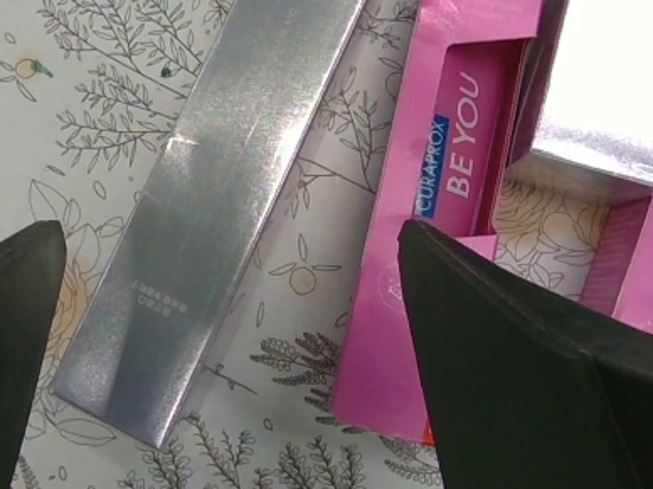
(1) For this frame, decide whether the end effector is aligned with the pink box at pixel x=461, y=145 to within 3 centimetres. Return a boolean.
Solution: false
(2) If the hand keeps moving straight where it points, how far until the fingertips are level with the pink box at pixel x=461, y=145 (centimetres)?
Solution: Around 5 centimetres to go.
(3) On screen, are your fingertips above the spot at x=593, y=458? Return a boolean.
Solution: True.
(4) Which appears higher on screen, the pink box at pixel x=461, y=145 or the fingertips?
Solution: In the photo, the pink box at pixel x=461, y=145 appears higher than the fingertips.
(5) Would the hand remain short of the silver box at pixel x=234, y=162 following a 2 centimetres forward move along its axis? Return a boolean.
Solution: true
